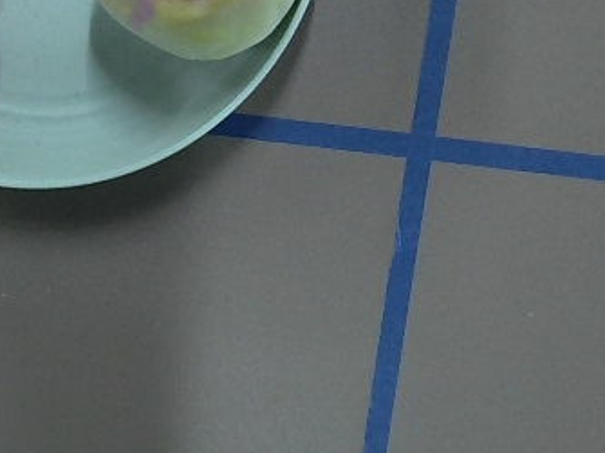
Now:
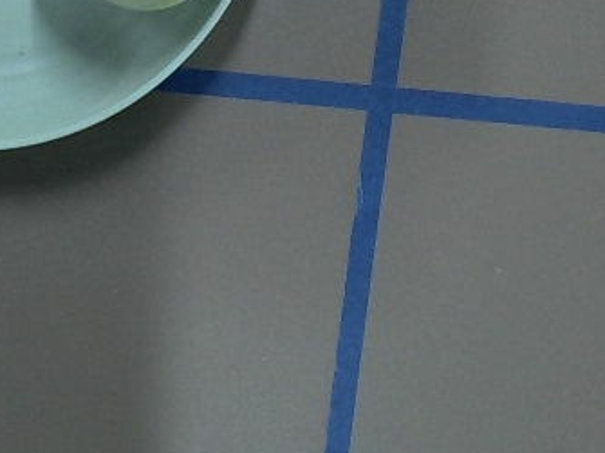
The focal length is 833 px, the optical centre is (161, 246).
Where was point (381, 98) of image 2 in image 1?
[421, 146]
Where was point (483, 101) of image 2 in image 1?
[518, 152]
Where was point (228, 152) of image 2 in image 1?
[272, 194]
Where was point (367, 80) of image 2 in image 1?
[407, 128]
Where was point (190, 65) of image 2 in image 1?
[238, 111]
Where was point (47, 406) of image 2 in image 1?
[90, 433]
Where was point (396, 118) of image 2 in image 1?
[434, 165]
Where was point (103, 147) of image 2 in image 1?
[152, 185]
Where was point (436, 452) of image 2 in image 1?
out of view
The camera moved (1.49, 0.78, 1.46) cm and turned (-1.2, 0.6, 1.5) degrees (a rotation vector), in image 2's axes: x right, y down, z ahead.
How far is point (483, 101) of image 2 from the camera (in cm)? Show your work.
In image 1: (518, 152)
Lens distortion: small
Without the rotation = (518, 152) rotated by (1.2, -0.6, -1.5) degrees = (506, 126)
Parallax in y = 126 - 101 = 25 px
Pixels from centre = 126 - 246 = -120 px
Depth = (focal length * move down - pixels from centre * move ahead) / parallax = (833 * 0.78 - (-120) * 1.46) / 25 = (649.74 - (-175.2)) / 25 = 824.94 / 25 = 33.0 cm
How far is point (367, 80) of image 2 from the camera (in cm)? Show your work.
In image 1: (407, 128)
Lens distortion: small
Without the rotation = (407, 128) rotated by (1.2, -0.6, -1.5) degrees = (395, 104)
Parallax in x = 395 - 367 = 28 px
Pixels from centre = 395 - 161 = 234 px
Depth = (focal length * move right - pixels from centre * move ahead) / parallax = (833 * 1.49 - 234 * 1.46) / 28 = (1241.17 - 341.64) / 28 = 899.53 / 28 = 32.1 cm
